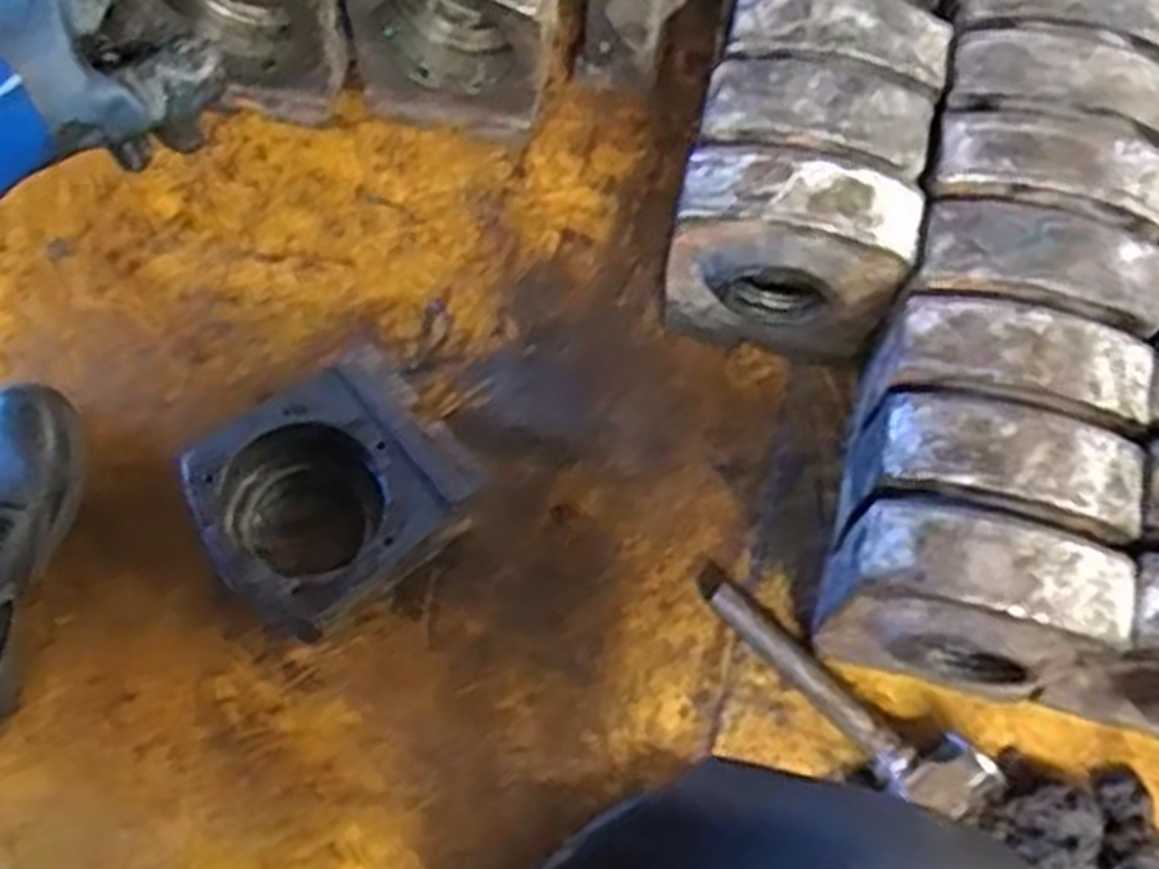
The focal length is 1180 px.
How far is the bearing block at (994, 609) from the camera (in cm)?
79.2
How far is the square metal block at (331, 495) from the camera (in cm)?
89.9
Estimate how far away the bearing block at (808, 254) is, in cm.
90.0
